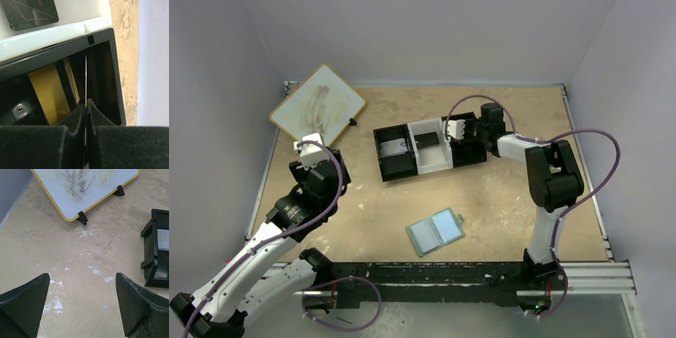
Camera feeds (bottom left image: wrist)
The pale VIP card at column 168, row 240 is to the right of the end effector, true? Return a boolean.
true
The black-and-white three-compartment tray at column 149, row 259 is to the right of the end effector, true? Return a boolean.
true
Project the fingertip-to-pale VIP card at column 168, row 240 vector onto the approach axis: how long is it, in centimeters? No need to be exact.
20 cm
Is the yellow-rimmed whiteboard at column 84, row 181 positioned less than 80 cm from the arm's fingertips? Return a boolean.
true
